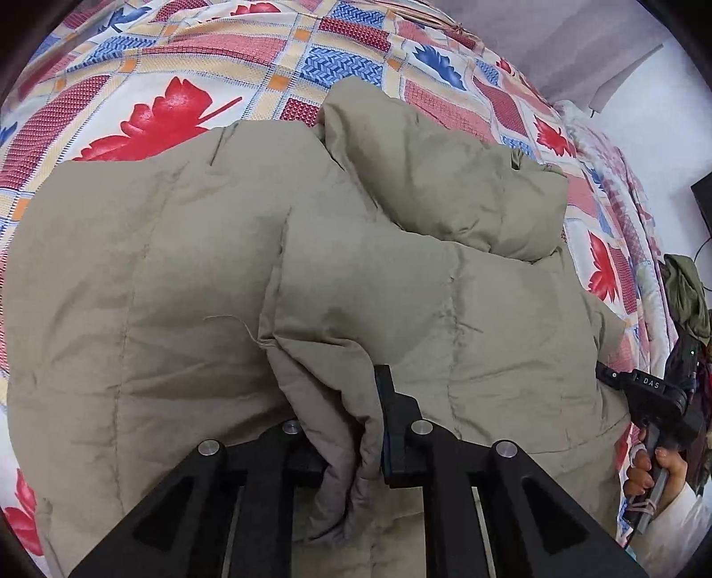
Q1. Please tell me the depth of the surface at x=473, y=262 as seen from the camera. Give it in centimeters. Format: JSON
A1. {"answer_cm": 14.7}

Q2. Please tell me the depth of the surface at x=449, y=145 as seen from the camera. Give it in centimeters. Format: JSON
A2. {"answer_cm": 16.1}

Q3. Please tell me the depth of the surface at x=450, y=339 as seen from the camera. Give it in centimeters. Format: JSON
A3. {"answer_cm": 12.3}

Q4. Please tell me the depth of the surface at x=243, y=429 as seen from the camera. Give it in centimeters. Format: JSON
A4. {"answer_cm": 8.6}

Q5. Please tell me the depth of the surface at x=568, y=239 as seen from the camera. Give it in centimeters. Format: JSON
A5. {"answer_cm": 30.9}

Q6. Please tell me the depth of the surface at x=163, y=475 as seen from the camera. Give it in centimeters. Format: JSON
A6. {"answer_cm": 6.6}

